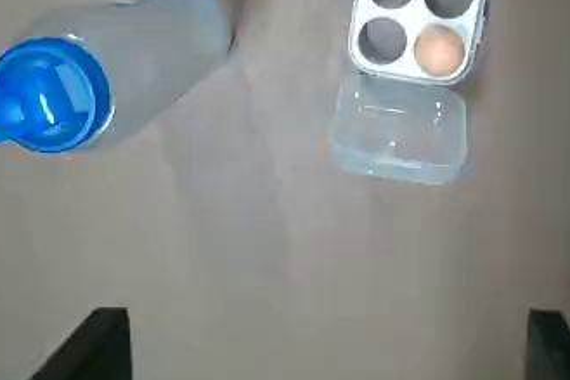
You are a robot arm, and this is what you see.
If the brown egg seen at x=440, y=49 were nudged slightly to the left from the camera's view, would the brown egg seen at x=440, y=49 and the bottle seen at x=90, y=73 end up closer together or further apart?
closer together

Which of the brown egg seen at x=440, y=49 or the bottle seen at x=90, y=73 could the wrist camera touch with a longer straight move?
the brown egg

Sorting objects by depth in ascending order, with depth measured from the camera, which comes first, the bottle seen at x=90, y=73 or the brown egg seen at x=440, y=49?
the bottle

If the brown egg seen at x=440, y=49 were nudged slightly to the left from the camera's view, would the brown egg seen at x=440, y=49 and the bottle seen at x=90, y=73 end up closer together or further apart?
closer together

